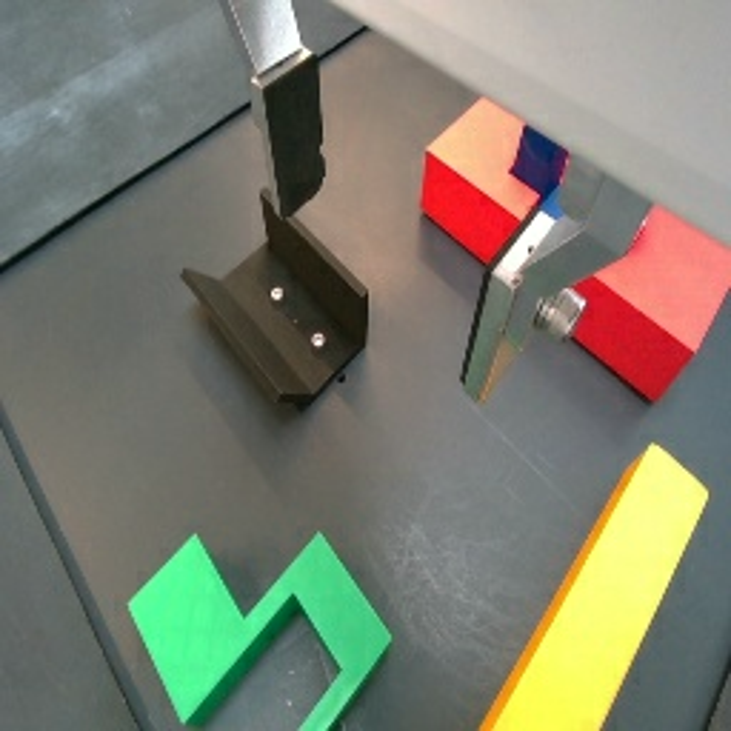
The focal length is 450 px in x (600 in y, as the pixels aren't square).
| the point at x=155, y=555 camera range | 288 millimeters. |
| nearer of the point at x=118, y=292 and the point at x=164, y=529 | The point at x=164, y=529. |
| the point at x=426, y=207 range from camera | 414 millimeters. |
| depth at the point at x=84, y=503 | 302 millimeters. |
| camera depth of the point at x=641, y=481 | 271 millimeters. |
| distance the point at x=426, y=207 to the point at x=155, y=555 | 309 millimeters. |
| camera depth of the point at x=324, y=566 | 256 millimeters. |
